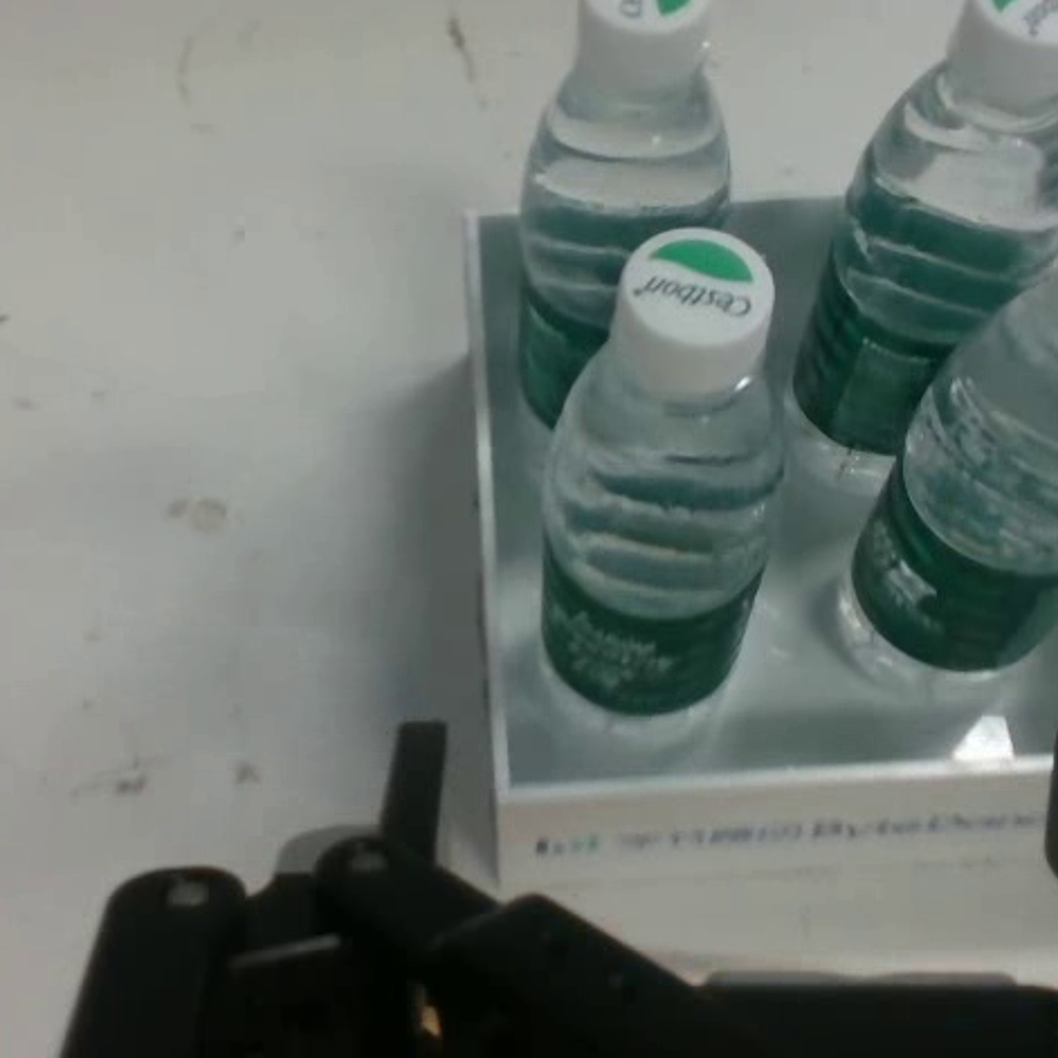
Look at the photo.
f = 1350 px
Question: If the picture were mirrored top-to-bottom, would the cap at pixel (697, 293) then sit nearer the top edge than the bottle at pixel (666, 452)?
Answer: No.

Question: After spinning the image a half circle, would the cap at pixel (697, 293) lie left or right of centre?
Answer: Left.

